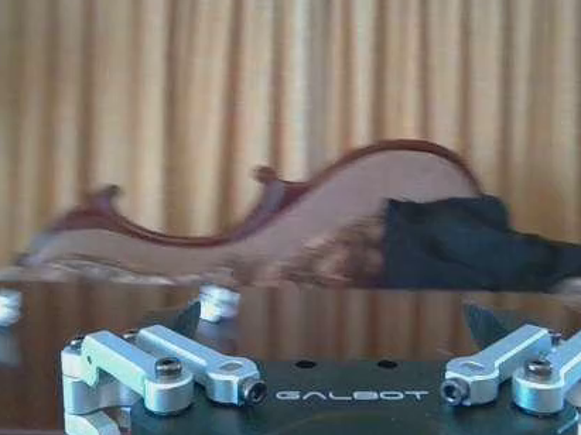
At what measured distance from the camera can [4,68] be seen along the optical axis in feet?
8.216

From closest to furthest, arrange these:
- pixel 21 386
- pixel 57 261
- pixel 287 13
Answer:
pixel 21 386 < pixel 57 261 < pixel 287 13

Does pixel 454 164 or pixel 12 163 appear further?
pixel 12 163

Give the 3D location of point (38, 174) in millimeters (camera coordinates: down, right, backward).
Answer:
(-200, -1153, -2556)

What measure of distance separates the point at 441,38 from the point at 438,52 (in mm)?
65

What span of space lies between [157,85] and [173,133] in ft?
0.739

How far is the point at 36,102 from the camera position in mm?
2519

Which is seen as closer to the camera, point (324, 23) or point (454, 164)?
point (454, 164)

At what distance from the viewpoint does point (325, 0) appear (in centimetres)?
244.8

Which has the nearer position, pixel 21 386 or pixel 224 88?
pixel 21 386

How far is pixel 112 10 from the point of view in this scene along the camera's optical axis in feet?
8.114

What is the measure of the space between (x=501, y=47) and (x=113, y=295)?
2.262 metres

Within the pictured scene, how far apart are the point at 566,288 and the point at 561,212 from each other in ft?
4.625

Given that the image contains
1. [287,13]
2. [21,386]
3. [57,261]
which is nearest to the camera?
[21,386]

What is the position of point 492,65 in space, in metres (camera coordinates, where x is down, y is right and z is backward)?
(-0.694, 0.923, -2.459)

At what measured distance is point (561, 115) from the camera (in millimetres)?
2455

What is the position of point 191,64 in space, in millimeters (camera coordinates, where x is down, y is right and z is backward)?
(-701, -449, -2497)

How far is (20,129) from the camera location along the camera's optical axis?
2533 millimetres

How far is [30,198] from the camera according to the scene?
2.570 m

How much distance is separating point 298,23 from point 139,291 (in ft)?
6.353

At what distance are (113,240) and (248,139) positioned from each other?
0.812 metres

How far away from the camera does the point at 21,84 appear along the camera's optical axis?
8.236ft

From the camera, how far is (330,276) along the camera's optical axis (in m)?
1.710
